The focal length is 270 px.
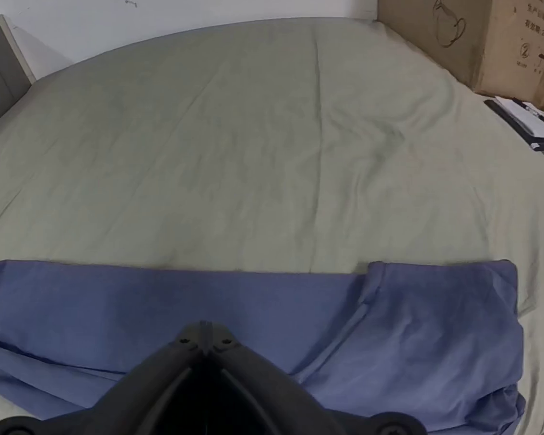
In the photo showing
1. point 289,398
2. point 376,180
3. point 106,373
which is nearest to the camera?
point 289,398

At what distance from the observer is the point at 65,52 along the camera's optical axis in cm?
78.6

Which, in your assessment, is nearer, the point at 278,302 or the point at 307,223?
the point at 278,302

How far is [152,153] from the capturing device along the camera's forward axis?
363 millimetres

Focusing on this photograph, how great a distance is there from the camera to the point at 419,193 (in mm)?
307

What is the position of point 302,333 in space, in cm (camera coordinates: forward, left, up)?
(20.4, -2.7, -9.0)

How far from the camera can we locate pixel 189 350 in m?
0.078

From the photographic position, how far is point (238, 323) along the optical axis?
0.208m

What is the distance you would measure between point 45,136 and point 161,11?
2.285ft

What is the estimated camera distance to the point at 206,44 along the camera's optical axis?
2.212ft

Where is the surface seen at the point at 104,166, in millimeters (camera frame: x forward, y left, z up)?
(351, 249, 78)

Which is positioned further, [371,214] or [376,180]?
[376,180]

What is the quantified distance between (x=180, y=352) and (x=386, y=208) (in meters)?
0.273

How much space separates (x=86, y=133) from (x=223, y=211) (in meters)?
0.356

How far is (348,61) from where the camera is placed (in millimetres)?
548

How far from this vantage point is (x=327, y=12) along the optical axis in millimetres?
855

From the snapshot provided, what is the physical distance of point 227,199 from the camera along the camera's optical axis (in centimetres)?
30.5

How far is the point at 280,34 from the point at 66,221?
0.750 m

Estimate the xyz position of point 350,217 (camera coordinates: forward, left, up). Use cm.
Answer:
(28.8, -8.5, 0.0)

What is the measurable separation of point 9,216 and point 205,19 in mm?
939

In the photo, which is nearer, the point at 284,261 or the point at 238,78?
the point at 284,261

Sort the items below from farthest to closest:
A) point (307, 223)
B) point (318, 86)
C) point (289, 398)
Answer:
point (318, 86), point (307, 223), point (289, 398)

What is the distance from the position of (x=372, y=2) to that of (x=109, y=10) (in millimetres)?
1023
